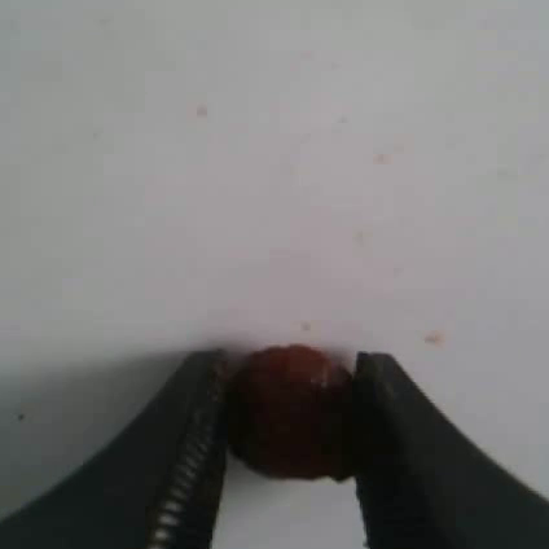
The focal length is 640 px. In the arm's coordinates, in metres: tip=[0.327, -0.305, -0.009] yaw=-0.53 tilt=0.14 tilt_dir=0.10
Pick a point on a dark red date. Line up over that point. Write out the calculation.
Dark red date: pixel (286, 409)
Where the gripper would land: (296, 398)
Offset right in the picture: about -0.004 m
Offset up in the picture: about 0.007 m
Picture right, in the arm's axes = (cos(yaw), sin(yaw)) = (cos(-0.53), sin(-0.53)) = (0.863, -0.506)
Picture up, in the arm's axes = (-sin(yaw), cos(yaw)) = (0.506, 0.863)
Move = offset right * picture right + offset up * picture up = -0.004 * (0.863, -0.506) + 0.007 * (0.506, 0.863) = (0.000, 0.008) m
Target = tip + move = (0.327, -0.305) + (0.000, 0.008) = (0.327, -0.297) m
Length of the move = sqrt(0.000^2 + 0.008^2) = 0.008 m
Lined up already (within 0.02 m)? 0.008 < 0.02, so yes
